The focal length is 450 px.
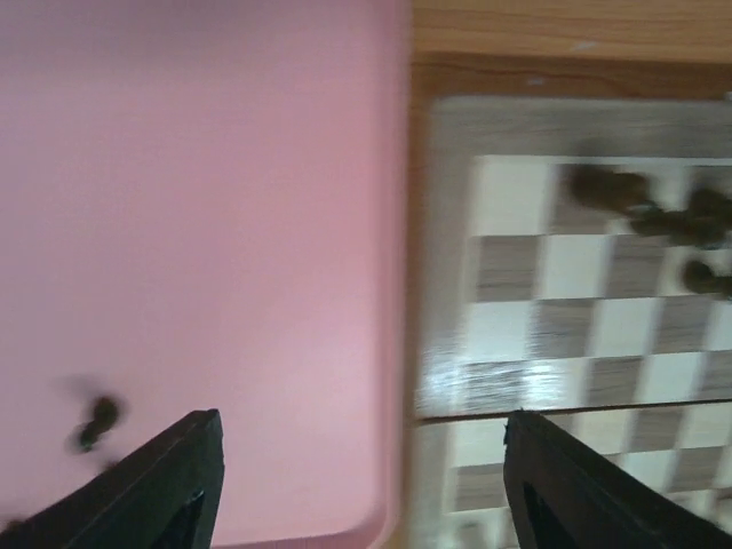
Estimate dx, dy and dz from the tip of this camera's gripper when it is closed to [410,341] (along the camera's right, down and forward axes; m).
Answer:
(0.022, -0.005, 0.112)

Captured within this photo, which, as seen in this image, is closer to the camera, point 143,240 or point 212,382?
point 143,240

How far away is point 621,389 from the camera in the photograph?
21.8 centimetres

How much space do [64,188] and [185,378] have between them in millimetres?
99

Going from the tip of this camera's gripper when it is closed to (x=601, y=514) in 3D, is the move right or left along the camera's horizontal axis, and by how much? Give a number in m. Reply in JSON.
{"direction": "right", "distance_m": 0.032}

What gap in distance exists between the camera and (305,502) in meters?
0.25

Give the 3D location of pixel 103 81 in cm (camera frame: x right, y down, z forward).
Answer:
(-10.2, -7.7, 17.4)

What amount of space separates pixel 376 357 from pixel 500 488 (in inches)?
3.73

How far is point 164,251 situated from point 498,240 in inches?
5.70

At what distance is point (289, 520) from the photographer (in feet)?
0.82

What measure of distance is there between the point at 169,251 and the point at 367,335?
3.89 inches

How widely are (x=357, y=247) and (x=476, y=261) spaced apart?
53 millimetres

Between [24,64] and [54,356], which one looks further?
[54,356]

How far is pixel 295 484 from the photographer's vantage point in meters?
0.24

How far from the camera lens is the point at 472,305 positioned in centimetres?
19.5

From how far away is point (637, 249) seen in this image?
0.643 ft

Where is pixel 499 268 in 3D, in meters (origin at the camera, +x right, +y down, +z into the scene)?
(0.059, -0.004, 0.191)

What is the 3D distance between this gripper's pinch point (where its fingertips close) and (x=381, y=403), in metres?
0.14

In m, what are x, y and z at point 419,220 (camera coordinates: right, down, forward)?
(0.025, -0.024, 0.193)

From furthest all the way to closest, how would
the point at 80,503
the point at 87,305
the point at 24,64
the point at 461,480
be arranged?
the point at 461,480, the point at 87,305, the point at 24,64, the point at 80,503

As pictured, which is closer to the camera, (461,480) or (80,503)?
(80,503)

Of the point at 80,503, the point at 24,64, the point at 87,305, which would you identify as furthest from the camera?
the point at 87,305

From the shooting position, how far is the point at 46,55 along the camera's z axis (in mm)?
169

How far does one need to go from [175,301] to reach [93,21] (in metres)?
0.12

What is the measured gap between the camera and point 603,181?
0.17 m

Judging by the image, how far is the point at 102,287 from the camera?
199mm

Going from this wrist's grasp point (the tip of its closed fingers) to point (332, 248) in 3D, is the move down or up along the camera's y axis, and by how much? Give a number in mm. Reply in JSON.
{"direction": "up", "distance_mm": 47}
